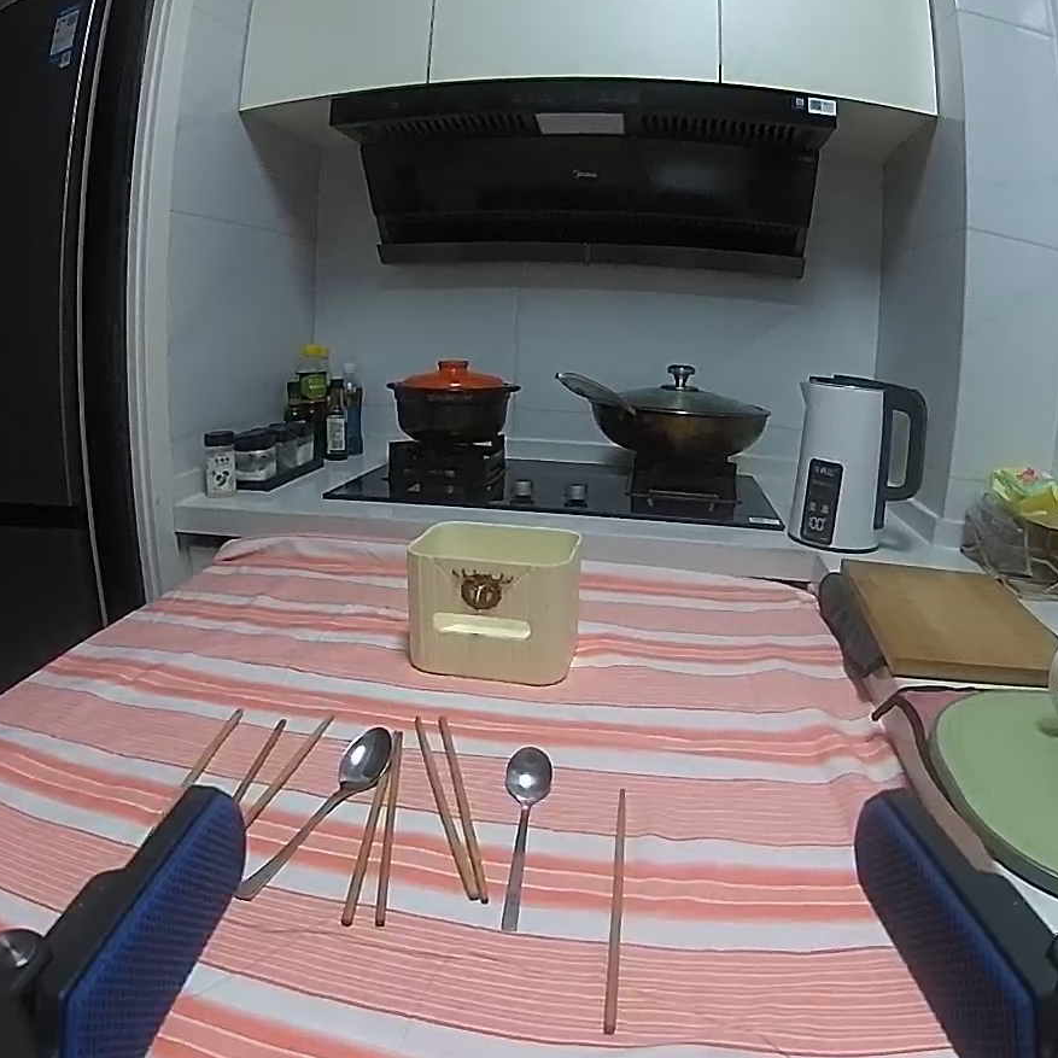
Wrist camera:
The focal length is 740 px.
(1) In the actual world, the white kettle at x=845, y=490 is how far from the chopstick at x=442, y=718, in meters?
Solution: About 0.656 m.
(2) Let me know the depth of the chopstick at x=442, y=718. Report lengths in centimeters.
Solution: It's roughly 64.1 cm from the lens.
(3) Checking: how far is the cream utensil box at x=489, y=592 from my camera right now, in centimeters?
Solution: Around 70.3 cm.
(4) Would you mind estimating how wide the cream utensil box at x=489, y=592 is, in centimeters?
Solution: It's about 16.4 cm across.
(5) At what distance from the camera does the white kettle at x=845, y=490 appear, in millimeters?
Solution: Approximately 977 mm.
